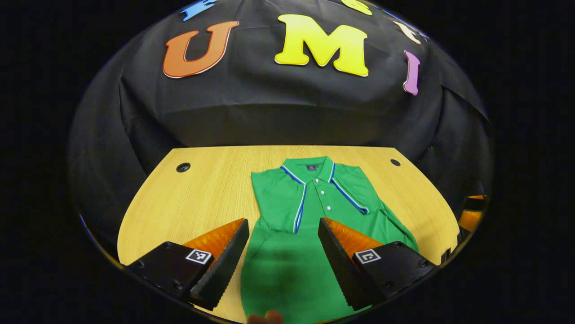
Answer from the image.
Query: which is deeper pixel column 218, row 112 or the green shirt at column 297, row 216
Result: pixel column 218, row 112
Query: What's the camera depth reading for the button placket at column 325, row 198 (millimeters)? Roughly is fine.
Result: 314
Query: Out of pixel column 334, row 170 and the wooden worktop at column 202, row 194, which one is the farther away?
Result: pixel column 334, row 170
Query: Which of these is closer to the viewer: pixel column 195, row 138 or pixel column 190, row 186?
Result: pixel column 190, row 186
